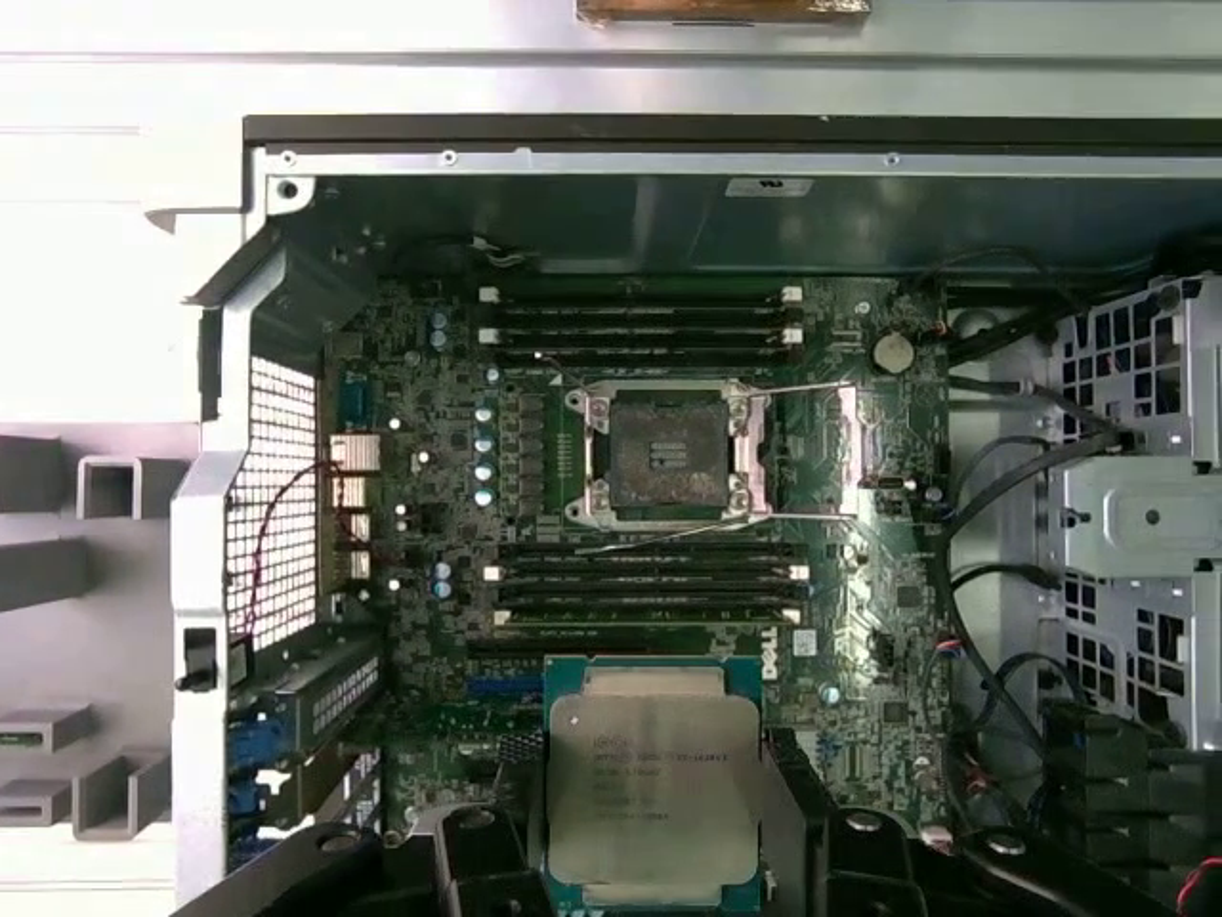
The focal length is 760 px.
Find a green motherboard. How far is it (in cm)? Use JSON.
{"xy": [558, 505], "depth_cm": 38.0}
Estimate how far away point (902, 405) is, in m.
0.384
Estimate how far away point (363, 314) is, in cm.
38.1
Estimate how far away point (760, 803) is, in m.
0.151
